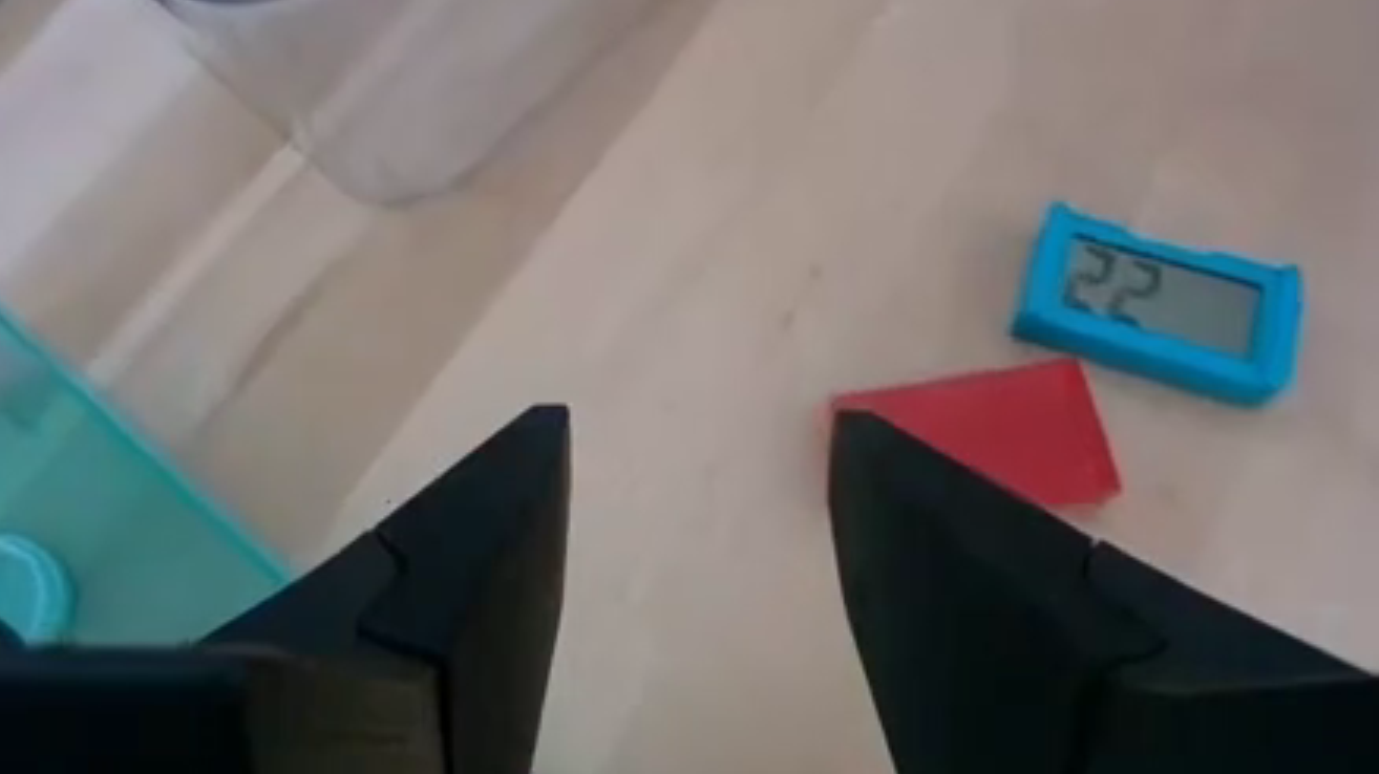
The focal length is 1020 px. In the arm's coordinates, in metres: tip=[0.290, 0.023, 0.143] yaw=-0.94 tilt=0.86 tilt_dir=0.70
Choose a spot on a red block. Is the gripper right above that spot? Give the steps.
Red block: pixel (1009, 420)
Spot straight below the gripper: (696, 664)
Error right in the picture ≈ 0.078 m
Error up in the picture ≈ 0.052 m
Picture right, in the arm's axes = (cos(yaw), sin(yaw)) = (cos(-0.94), sin(-0.94)) = (0.590, -0.808)
Picture up, in the arm's axes = (-sin(yaw), cos(yaw)) = (0.808, 0.590)
Move = error right · picture right + error up · picture up = 0.078 · (0.590, -0.808) + 0.052 · (0.808, 0.590) = (0.088, -0.032) m
New position = tip + move = (0.290, 0.023) + (0.088, -0.032) = (0.378, -0.009) m
Length of the move = √(0.088² + (-0.032)²) = 0.094 m
Lined up (within 0.02 m)? 0.094 ≥ 0.02, so no
